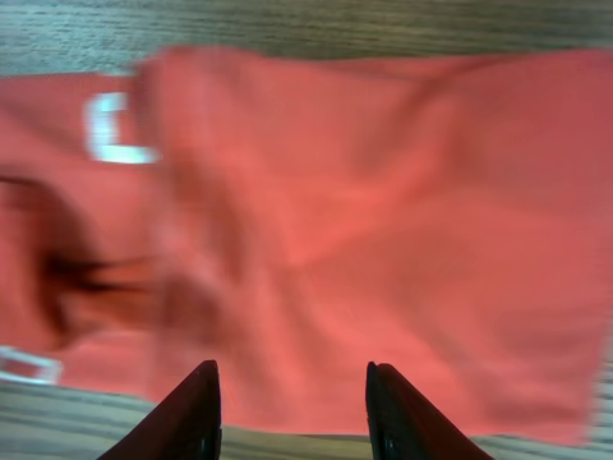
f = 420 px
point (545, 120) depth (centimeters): 16.3
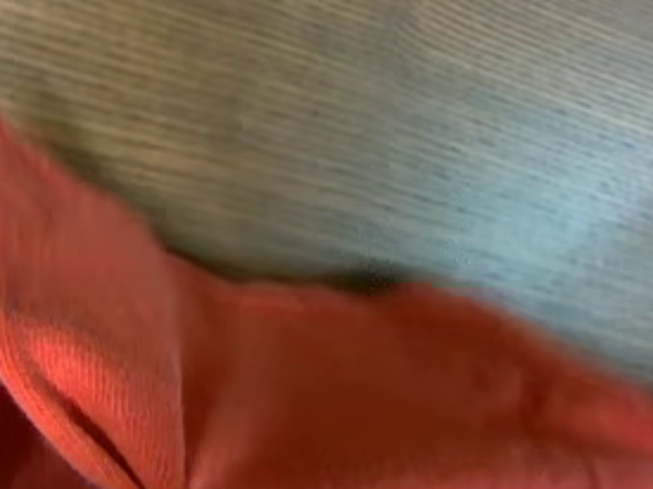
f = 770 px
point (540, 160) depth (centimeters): 26.2
